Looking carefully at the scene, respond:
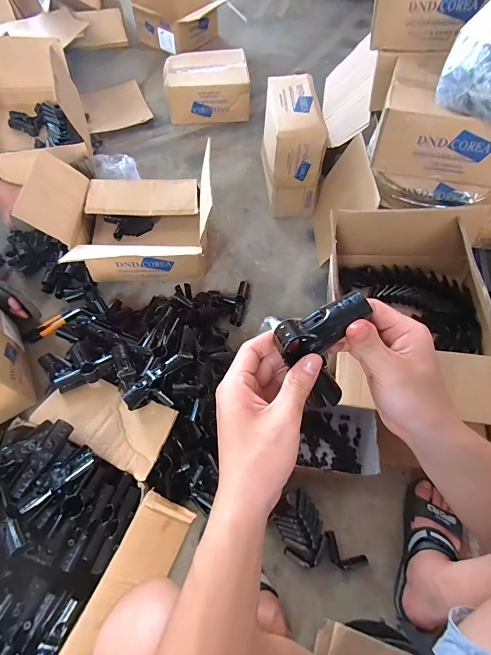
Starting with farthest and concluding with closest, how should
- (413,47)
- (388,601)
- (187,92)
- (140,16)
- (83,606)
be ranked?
(140,16), (187,92), (413,47), (388,601), (83,606)

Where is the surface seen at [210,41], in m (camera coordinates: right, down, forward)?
(-0.190, -1.554, 1.778)

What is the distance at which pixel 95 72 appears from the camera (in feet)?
5.446

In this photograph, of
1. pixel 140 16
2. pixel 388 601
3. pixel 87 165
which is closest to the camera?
pixel 388 601

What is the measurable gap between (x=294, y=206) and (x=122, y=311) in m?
0.642

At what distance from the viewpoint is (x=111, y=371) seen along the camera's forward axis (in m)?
0.706

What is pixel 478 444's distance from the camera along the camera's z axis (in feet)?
0.897

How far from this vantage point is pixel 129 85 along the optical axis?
4.797 ft

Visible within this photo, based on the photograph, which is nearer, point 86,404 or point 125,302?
point 86,404

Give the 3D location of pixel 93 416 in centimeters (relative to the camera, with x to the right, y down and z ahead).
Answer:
(-30.2, 17.6, 65.0)

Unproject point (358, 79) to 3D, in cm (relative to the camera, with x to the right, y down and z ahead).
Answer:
(38.3, -84.1, 110.9)

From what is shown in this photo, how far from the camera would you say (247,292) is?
0.924m

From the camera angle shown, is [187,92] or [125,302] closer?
[125,302]

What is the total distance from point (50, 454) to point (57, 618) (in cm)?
23.8

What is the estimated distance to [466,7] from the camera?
755mm

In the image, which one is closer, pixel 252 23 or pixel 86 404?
pixel 86 404

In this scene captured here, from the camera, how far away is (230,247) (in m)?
1.045

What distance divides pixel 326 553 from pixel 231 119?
1529 millimetres

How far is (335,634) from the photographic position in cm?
50.6

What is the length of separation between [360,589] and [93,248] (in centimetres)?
90.2

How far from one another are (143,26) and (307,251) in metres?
1.646

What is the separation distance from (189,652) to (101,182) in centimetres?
105.2

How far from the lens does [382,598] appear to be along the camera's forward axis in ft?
2.031
